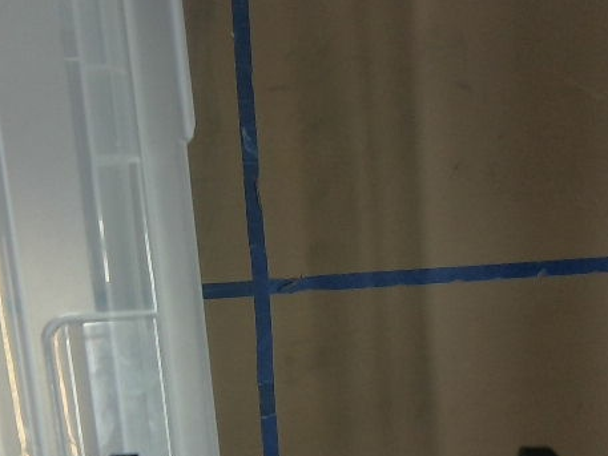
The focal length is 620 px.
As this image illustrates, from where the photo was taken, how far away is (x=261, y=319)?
0.385m

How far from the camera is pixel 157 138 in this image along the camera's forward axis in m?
0.207

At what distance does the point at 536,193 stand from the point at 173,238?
0.843 feet

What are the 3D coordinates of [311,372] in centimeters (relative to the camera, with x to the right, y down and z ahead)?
(0.5, 9.2, 39.1)

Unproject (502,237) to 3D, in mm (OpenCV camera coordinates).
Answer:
(122, 6, 388)

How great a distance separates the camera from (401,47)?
1.215ft

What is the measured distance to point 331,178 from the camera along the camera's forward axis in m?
0.377

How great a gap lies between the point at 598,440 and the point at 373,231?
20.4 centimetres

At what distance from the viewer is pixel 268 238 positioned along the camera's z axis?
1.244 feet

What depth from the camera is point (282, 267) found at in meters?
0.382

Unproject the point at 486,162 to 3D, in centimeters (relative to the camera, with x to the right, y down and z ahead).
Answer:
(11.0, -4.0, 38.2)

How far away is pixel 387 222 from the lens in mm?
383

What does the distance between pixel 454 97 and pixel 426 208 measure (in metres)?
0.068

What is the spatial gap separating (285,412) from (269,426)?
1.4 cm

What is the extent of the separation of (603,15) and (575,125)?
66mm

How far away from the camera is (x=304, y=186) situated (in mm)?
377

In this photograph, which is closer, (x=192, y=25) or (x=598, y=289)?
(x=192, y=25)

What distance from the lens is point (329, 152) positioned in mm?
375

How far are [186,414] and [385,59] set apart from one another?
0.795 ft

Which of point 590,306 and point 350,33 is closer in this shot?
point 350,33
